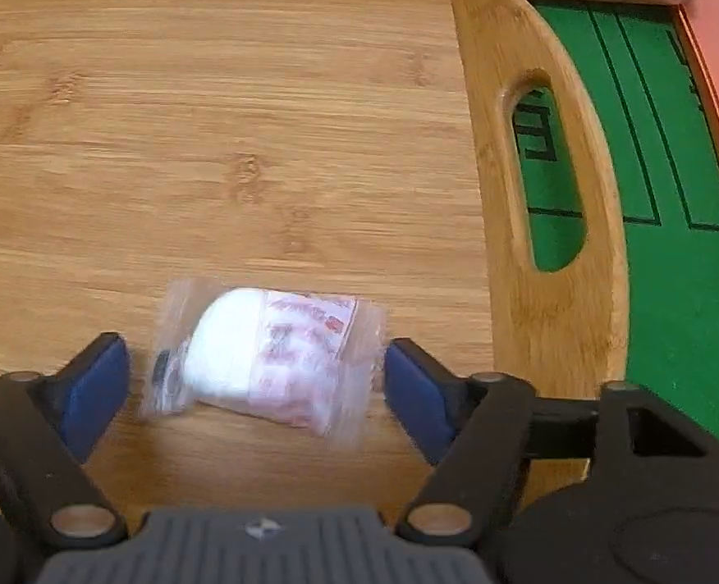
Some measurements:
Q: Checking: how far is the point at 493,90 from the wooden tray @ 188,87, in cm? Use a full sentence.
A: The distance separating the point at 493,90 and the wooden tray @ 188,87 is roughly 12.1 centimetres.
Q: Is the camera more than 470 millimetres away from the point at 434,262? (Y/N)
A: N
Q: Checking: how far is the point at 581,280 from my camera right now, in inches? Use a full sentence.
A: In this image, the depth of the point at 581,280 is roughly 6.8 inches.
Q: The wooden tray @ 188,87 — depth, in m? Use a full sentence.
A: The distance between the lens and the wooden tray @ 188,87 is 0.225 metres.
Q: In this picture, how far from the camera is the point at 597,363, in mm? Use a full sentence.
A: The depth of the point at 597,363 is 158 millimetres.
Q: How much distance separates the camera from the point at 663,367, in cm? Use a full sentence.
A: The camera sees the point at 663,367 at a depth of 19.9 centimetres.
